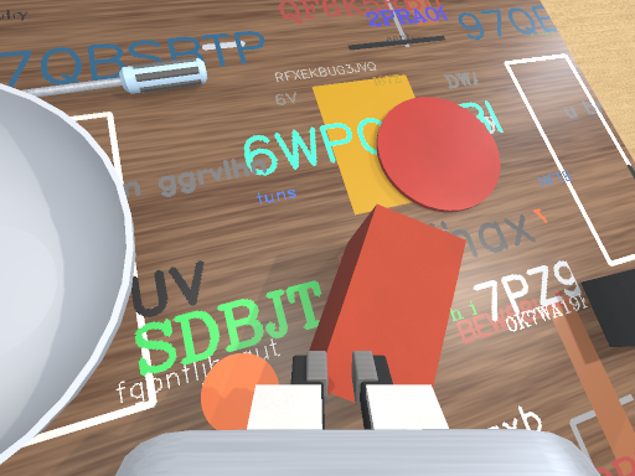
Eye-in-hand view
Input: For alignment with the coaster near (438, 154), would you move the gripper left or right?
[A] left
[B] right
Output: [B]
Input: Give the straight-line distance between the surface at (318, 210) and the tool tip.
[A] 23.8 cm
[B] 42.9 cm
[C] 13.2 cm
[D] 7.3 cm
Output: [C]
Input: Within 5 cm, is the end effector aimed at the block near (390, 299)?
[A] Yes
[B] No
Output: [A]
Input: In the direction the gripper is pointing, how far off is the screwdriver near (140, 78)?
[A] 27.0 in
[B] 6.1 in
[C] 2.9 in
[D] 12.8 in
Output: [B]
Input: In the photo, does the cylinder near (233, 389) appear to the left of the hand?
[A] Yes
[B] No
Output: [A]
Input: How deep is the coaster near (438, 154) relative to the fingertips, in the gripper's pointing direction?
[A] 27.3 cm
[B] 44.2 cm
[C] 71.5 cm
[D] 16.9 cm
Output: [D]
